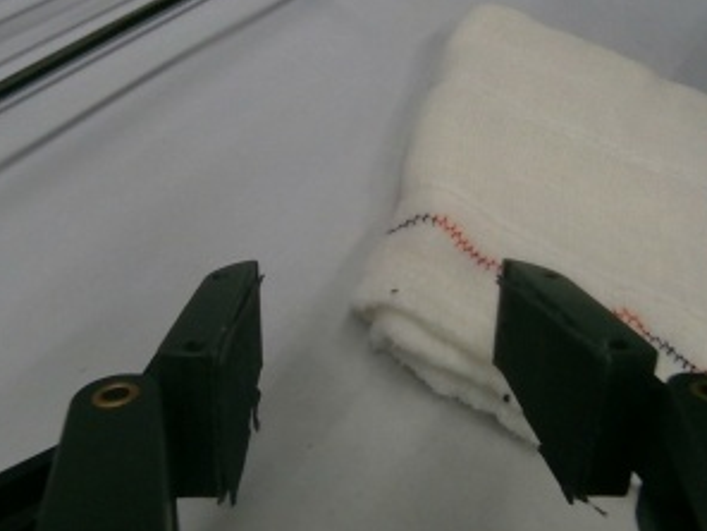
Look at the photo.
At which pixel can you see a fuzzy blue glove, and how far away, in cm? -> I don't see any fuzzy blue glove in this image.
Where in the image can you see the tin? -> I can't find the tin in this picture.
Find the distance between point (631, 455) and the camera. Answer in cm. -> About 7.3cm.
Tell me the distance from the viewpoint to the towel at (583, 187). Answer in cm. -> About 16.9cm.
